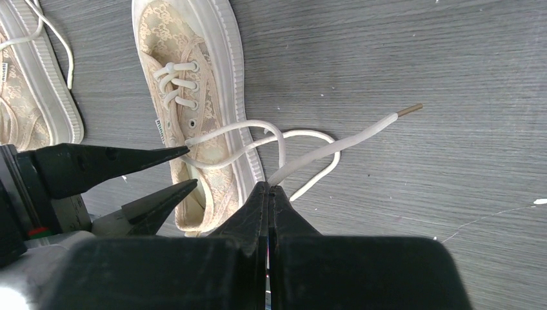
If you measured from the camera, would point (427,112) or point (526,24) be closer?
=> Point (526,24)
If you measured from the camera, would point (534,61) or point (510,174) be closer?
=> Point (534,61)
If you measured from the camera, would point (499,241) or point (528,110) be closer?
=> Point (528,110)
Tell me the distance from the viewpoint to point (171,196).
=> 0.203 meters
